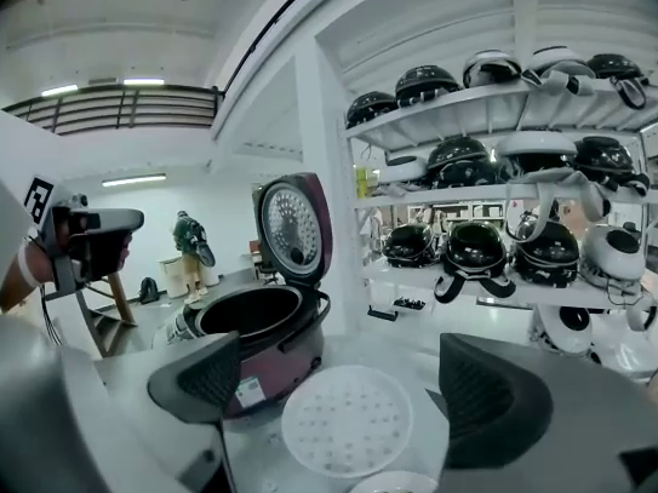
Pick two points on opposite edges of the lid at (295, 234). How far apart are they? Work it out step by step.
Real size ~ 27.2 cm
Opposite edges: (284, 177), (306, 285)
Size in the image = sqrt((306 - 284)**2 + (285 - 177)**2) = 110 px
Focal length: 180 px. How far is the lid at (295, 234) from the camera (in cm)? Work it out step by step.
Depth = focal length * real size / size in the image = 180 * 27.2 / 110 = 44.5 cm
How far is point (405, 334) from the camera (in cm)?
106.3
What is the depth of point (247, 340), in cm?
27.7
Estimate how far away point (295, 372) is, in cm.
32.2
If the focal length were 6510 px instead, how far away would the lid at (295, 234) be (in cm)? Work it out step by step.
Depth = focal length * real size / size in the image = 6510 * 27.2 / 110 = 1609.7 cm
